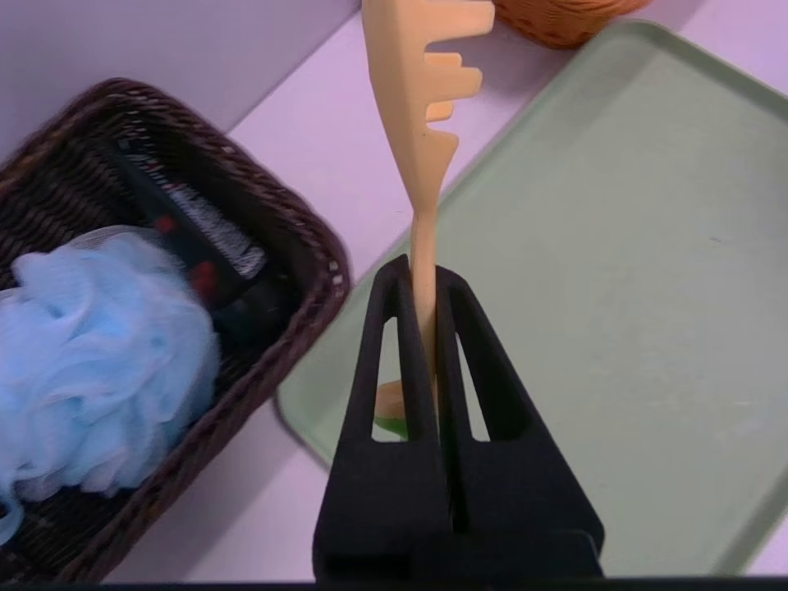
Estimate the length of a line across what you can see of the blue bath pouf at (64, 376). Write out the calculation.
True size ≈ 12.9 cm
Edge pixels: (14, 261), (115, 493)
Size in pixels = sqrt((115 - 14)^2 + (493 - 261)^2) = 253 px
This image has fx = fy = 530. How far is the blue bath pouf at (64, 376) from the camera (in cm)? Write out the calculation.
Depth = focal length * true size / size in pixels = 530 * 12.9 / 253 = 27.0 cm
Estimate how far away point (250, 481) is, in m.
0.333
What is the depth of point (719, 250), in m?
0.338
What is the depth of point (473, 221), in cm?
36.5
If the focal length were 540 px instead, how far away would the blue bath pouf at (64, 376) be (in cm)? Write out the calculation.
Depth = focal length * true size / size in pixels = 540 * 12.9 / 253 = 27.5 cm
